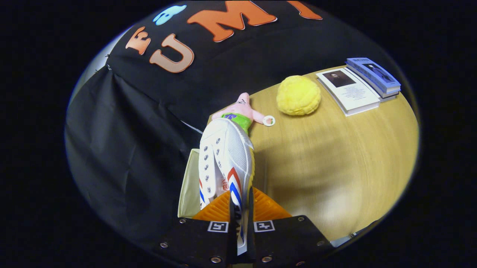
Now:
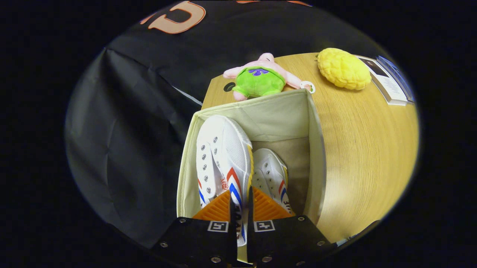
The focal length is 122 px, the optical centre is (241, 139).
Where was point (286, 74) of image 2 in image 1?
[252, 113]
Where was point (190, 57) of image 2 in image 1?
[191, 97]
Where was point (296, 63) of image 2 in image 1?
[267, 97]
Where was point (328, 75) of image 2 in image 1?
[279, 108]
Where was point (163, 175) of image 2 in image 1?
[172, 192]
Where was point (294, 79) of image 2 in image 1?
[259, 116]
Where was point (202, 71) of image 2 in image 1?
[202, 108]
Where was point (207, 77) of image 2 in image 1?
[207, 113]
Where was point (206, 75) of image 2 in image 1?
[206, 110]
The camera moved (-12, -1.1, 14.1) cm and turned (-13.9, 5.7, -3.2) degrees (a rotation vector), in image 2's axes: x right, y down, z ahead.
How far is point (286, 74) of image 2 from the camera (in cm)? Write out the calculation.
Match in image 1: (252, 113)
Lens distortion: too large to triangulate
Depth by eye ≈ 29.5 cm
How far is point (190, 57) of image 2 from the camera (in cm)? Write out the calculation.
Match in image 1: (191, 97)
Lens distortion: too large to triangulate
Depth by eye ≈ 50.3 cm
